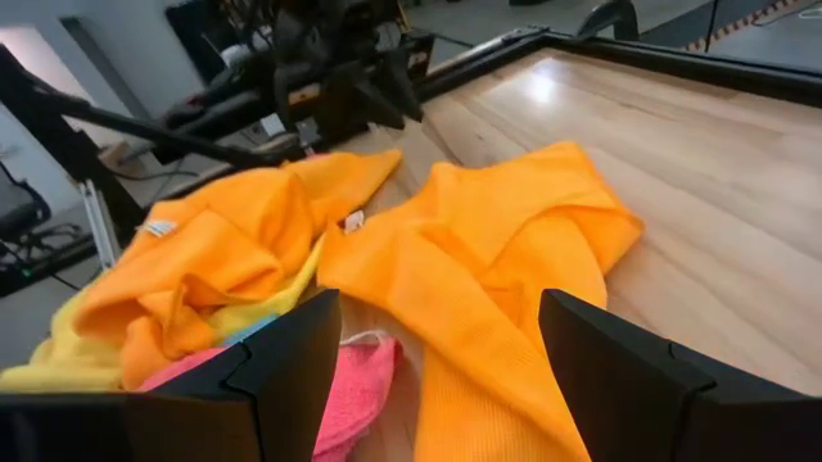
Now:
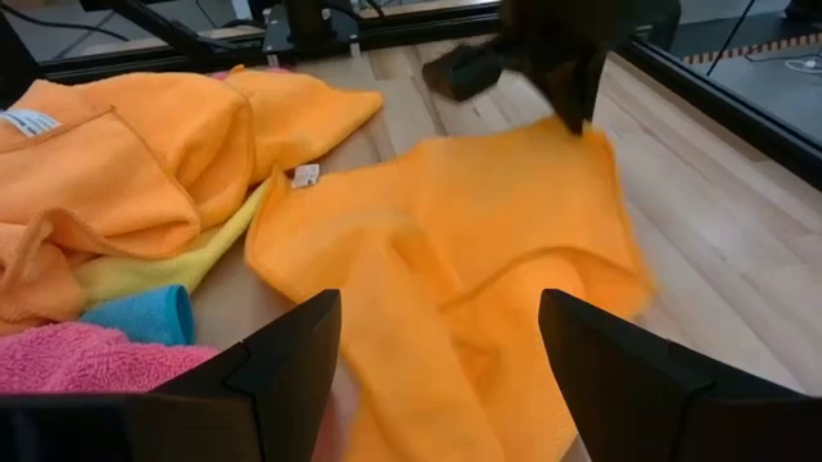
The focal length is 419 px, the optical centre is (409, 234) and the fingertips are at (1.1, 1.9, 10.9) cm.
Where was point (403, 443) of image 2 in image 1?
[459, 362]
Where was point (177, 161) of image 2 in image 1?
[258, 230]
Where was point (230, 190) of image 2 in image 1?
[300, 243]
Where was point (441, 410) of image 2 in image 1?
[481, 330]
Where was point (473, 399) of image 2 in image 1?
[507, 322]
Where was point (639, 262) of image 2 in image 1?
[619, 202]
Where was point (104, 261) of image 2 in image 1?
[226, 309]
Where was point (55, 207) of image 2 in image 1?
[187, 272]
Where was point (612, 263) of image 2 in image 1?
[597, 208]
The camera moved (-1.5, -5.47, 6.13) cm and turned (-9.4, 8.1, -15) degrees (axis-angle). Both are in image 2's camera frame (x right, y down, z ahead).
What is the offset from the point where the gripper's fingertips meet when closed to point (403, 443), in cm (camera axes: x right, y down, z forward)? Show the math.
Match in image 1: (459, 362)
Lens distortion: small
Corrected for the turn = (459, 362) rotated by (9.4, -8.1, 15) degrees = (375, 291)
Parallax in y = 291 − 443 = -152 px
Pixels from centre = 291 − 234 = 57 px
Depth = (focal length × move down − pixels from centre × move ahead) / parallax = (419 × (-5.47) − 57 × 6.13) / (-152) = (-2291.93 − 349.41) / (-152) = -2641.34 / (-152) = 17.4 cm
Right of the camera = (x − centre x) × depth / focal length = (403 − 409) × 17.4 / 419 = -0.2 cm
Down from the camera = (y − centre y) × depth / focal length = (443 − 234) × 17.4 / 419 = 8.7 cm
From the fingertips = (right, down, depth) − fingertips = (-0.2, 8.7, 17.4) − (1.1, 1.9, 10.9) = (-1.3, 6.8, 6.5) cm
Would the fingertips close on that exact spot? no
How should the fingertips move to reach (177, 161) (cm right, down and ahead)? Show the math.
Match in image 1: (258, 230)
Lens distortion: small
Corrected for the turn = (258, 230) rotated by (9.4, -8.1, 15) degrees = (199, 108)
Parallax in y = 108 − 161 = -53 px
Pixels from centre = 108 − 234 = -126 px
Depth = (focal length × move down − pixels from centre × move ahead) / parallax = (419 × (-5.47) − (-126) × 6.13) / (-53) = (-2291.93 − (-772.38)) / (-53) = -1519.55 / (-53) = 28.7 cm
Right of the camera = (x − centre x) × depth / focal length = (177 − 409) × 28.7 / 419 = -15.9 cm
Down from the camera = (y − centre y) × depth / focal length = (161 − 234) × 28.7 / 419 = -5.0 cm
From the fingertips = (right, down, depth) − fingertips = (-15.9, -5.0, 28.7) − (1.1, 1.9, 10.9) = (-17.0, -6.9, 17.8) cm
Would the fingertips close on that exact spot? no
